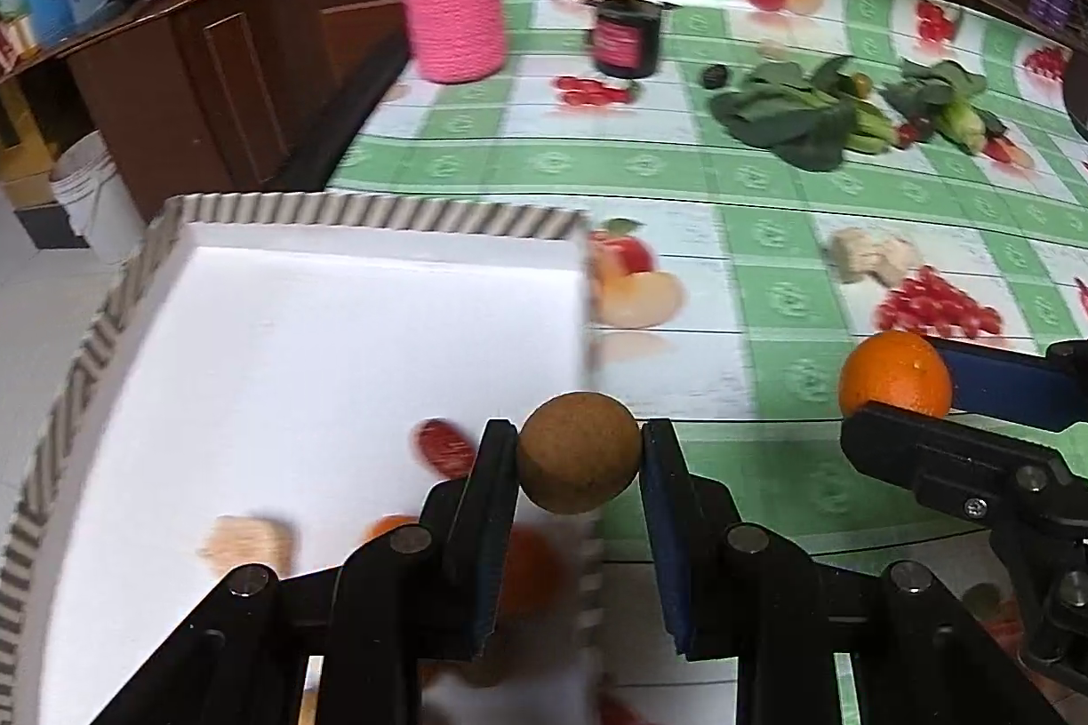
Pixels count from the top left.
Q: Does the brown round fruit at 581,447 fit in 0.05 m of space side to side?
A: Yep.
Q: How far does the brown round fruit at 581,447 lie from the point of view of this shot? Round it.
A: The camera depth at the brown round fruit at 581,447 is 0.11 m.
